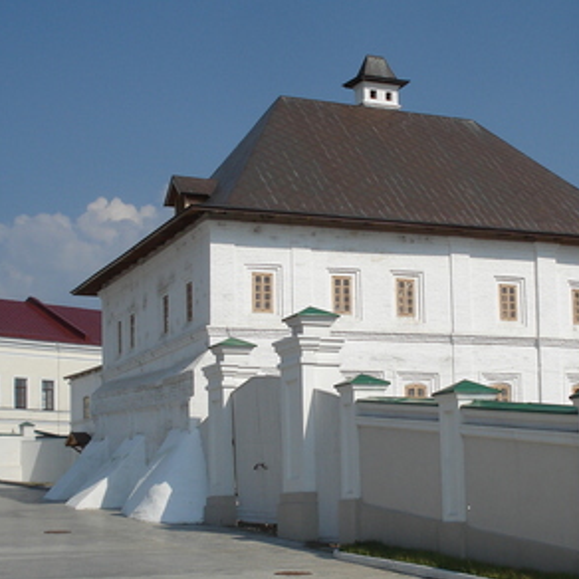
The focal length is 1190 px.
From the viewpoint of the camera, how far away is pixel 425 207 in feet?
111

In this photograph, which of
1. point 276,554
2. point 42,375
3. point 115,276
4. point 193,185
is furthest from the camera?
point 42,375

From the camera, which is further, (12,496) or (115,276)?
(115,276)

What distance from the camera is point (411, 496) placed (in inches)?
586

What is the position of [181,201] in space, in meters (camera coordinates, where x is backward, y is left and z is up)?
(-31.87, 2.83, 2.31)

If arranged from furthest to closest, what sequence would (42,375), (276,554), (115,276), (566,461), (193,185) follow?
(42,375), (115,276), (193,185), (276,554), (566,461)

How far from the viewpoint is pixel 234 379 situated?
67.0 feet

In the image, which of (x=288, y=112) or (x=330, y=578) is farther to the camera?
(x=288, y=112)

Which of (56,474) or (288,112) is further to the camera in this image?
(56,474)

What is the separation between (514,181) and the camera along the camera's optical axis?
3685cm

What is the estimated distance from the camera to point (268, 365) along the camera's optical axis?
29282mm

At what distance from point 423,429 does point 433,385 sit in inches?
712

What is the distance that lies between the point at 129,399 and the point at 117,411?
166cm

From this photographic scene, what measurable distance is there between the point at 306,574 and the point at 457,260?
2084 cm

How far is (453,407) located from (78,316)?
6271 centimetres

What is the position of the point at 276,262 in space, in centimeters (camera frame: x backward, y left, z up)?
(-3093, 33, 69)

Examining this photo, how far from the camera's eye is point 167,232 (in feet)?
107

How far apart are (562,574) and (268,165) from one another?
22.4m

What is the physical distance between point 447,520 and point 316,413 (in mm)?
3556

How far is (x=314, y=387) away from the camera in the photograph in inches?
676

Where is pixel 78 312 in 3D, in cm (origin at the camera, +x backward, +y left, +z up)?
(-7570, 1317, -147)

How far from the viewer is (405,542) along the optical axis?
14955 millimetres

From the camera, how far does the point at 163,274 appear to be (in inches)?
1350
